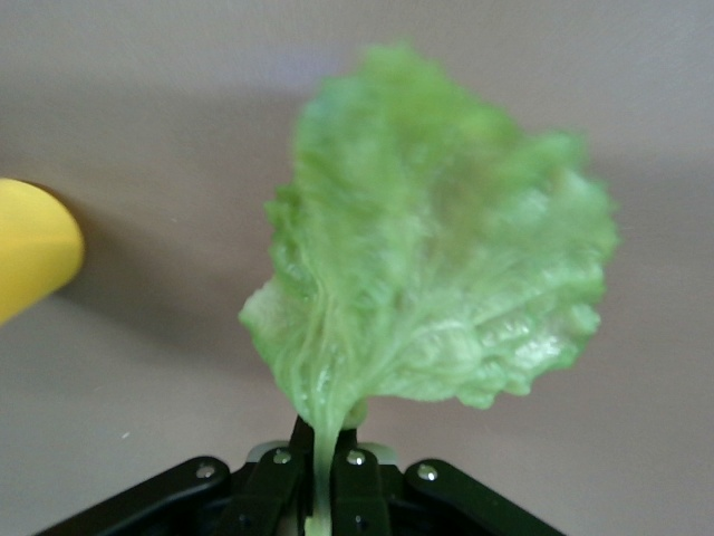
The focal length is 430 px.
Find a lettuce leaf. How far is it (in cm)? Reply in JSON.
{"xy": [444, 239], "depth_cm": 13.1}
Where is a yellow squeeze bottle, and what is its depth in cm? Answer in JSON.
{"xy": [40, 235], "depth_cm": 15.5}
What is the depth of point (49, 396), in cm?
21.2
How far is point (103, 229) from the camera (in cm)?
17.2
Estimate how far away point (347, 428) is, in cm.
13.6
